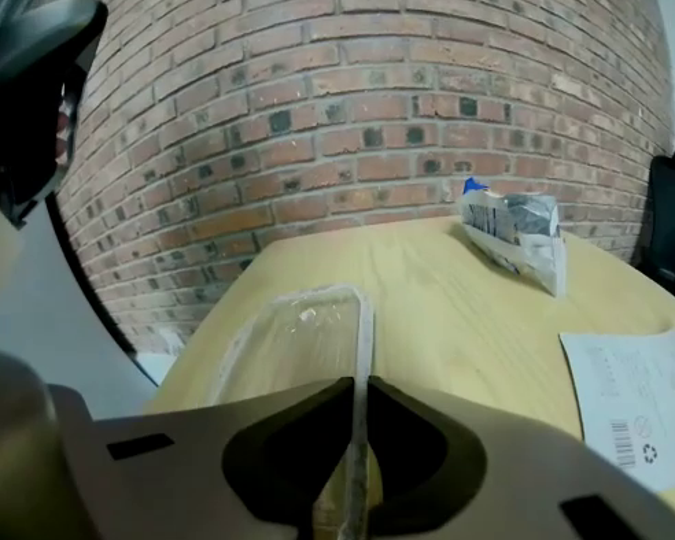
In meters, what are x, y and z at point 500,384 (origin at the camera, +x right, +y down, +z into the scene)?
(0.103, 0.075, 0.099)

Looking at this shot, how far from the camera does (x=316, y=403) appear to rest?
7.9 cm

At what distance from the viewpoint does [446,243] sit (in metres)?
0.30

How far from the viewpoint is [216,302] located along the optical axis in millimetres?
580

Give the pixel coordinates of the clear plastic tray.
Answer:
[284, 325]

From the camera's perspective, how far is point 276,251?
0.41 metres

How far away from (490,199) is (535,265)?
0.10 meters

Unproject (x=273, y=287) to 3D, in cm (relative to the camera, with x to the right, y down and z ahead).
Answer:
(-8.8, 2.3, 28.1)

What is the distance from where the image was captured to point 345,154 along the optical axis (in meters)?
0.38

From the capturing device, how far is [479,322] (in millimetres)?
149

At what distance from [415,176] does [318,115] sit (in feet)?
0.74

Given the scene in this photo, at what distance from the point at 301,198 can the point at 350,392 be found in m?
0.41

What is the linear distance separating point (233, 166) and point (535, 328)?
1.795ft

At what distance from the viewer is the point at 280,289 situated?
0.890 feet

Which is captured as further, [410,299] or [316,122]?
[316,122]

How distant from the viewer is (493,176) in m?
0.37

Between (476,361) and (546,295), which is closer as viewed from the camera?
(476,361)

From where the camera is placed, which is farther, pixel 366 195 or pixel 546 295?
pixel 366 195
